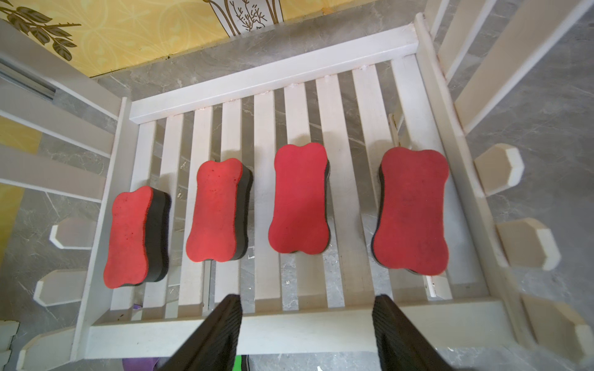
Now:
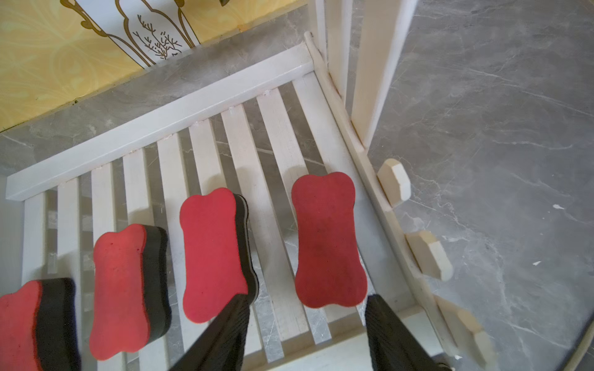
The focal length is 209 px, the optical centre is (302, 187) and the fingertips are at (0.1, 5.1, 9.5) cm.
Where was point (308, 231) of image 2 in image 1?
[394, 198]
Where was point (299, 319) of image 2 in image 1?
[365, 278]
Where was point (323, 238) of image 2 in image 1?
[409, 208]
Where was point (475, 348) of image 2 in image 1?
[572, 340]
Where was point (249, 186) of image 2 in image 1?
[334, 149]
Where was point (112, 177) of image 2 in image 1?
[211, 119]
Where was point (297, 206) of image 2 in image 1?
[386, 174]
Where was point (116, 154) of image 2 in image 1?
[219, 99]
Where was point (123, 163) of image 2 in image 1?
[222, 109]
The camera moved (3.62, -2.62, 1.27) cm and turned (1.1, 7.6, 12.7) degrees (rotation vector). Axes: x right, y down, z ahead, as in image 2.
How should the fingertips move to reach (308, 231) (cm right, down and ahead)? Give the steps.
Match in image 1: (394, 198)
Lens distortion: small
Without the rotation = (394, 198) rotated by (-1.1, -7.6, -12.7) degrees = (363, 185)
Parallax in x = 363 - 308 = 55 px
Pixels from centre = 363 - 302 = 61 px
Depth = (focal length * move right - pixels from centre * move ahead) / parallax = (209 * 3.62 - 61 * 1.27) / 55 = (756.58 - 77.47) / 55 = 679.11 / 55 = 12.3 cm
Right of the camera = (x - centre x) * depth / focal length = (308 - 302) * 12.3 / 209 = 0.4 cm
Down from the camera = (y - centre y) * depth / focal length = (231 - 187) * 12.3 / 209 = 2.6 cm
From the fingertips = (right, down, depth) - fingertips = (0.4, 2.6, 12.3) - (0.1, 5.1, 9.5) = (0.3, -2.5, 2.8) cm
Would closing now pinch that exact spot? no
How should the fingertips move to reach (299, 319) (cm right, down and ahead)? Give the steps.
Match in image 1: (365, 278)
Lens distortion: small
Without the rotation = (365, 278) rotated by (-1.1, -7.6, -12.7) degrees = (354, 267)
Parallax in x = 354 - 299 = 55 px
Pixels from centre = 354 - 302 = 52 px
Depth = (focal length * move right - pixels from centre * move ahead) / parallax = (209 * 3.62 - 52 * 1.27) / 55 = (756.58 - 66.04) / 55 = 690.54 / 55 = 12.6 cm
Right of the camera ≈ -0.2 cm
Down from the camera ≈ 7.5 cm
From the fingertips = (right, down, depth) - fingertips = (-0.2, 7.5, 12.6) - (0.1, 5.1, 9.5) = (-0.3, 2.4, 3.1) cm
Would closing now pinch that exact spot? no
